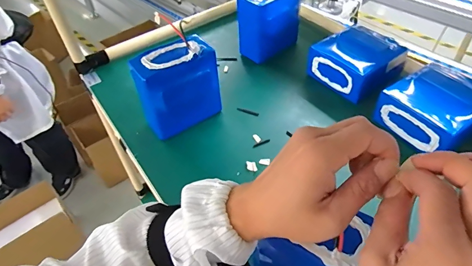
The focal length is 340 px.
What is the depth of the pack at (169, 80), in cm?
67.6
